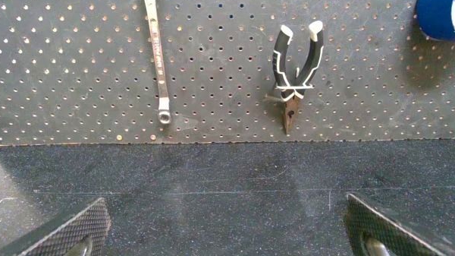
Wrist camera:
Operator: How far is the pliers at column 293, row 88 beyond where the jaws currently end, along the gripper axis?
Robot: around 9.0 inches
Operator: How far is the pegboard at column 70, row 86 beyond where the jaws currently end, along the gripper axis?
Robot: around 9.4 inches
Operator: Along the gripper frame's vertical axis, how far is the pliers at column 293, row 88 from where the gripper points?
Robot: down by 1.1 inches
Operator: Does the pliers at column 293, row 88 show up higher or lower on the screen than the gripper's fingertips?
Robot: higher
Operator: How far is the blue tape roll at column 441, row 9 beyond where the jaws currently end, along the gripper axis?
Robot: around 9.7 inches
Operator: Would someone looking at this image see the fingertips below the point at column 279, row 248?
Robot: no
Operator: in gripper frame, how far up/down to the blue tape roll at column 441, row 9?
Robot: up by 2.5 inches
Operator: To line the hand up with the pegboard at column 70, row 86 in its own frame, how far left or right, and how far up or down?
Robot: left by 8.7 inches; down by 1.4 inches
